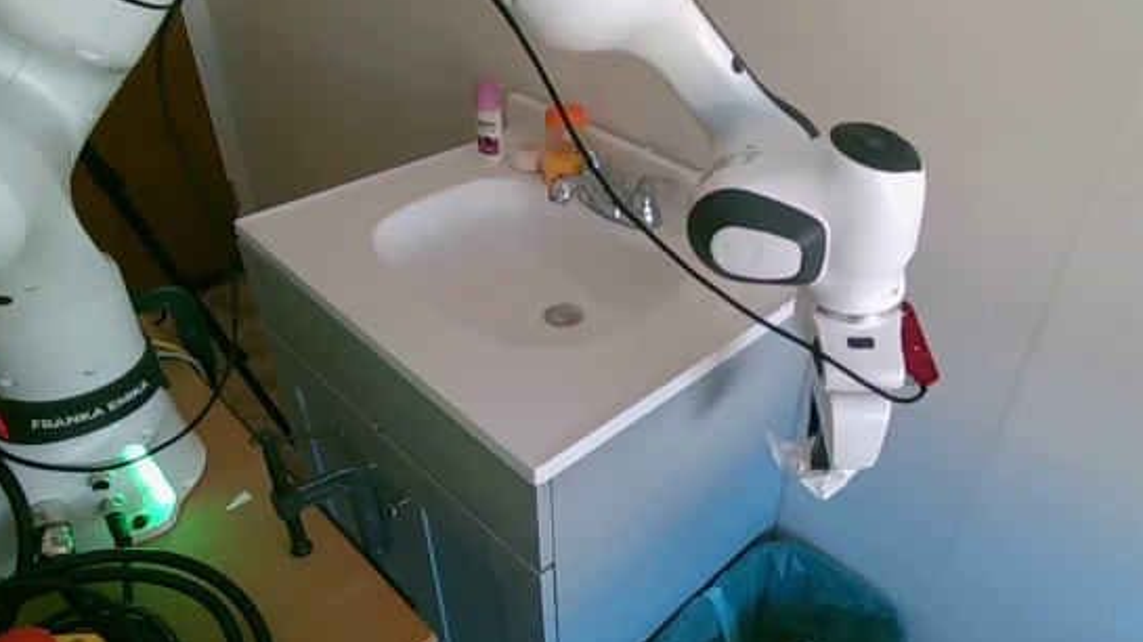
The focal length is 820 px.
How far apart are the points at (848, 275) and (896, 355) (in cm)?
7.4
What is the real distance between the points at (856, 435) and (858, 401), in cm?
2.9
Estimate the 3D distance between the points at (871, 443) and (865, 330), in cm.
9.0
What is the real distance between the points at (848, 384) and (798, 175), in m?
0.17
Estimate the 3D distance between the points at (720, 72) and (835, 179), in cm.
14.6
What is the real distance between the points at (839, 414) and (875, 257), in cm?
12.6
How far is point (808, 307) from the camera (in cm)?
66.5
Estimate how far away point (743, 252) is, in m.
0.61
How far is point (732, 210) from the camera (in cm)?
60.2
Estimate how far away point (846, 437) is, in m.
0.65
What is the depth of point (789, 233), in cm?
59.6
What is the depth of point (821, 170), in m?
0.59
